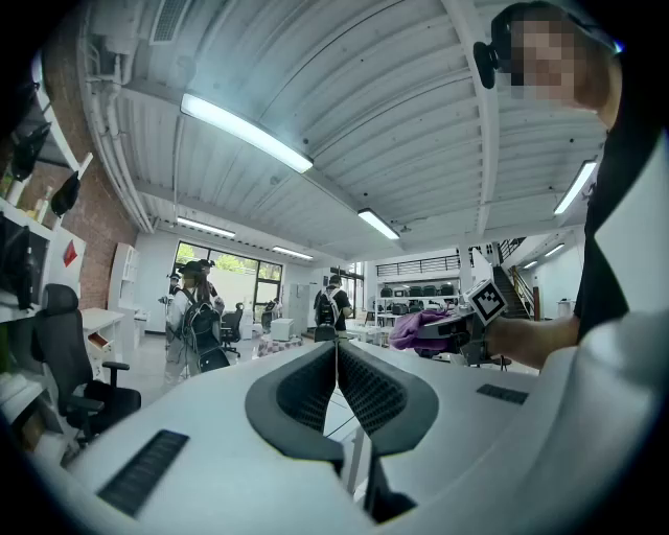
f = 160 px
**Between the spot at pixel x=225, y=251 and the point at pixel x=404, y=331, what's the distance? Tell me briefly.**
About 5.63 m, straight-line.

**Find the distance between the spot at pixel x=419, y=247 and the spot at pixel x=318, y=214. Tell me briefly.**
approx 2.92 m

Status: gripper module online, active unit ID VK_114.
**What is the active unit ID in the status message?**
VK_114

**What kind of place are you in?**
You are in a bright indoor workspace with a white ceiling and long ceiling lights.

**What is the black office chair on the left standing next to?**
A white desk

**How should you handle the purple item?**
Grip it gently and avoid snagging it

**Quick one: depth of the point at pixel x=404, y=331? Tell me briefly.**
It's 0.28 m away.

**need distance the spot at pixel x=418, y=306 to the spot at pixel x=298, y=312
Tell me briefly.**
It comes to 3.99 m.

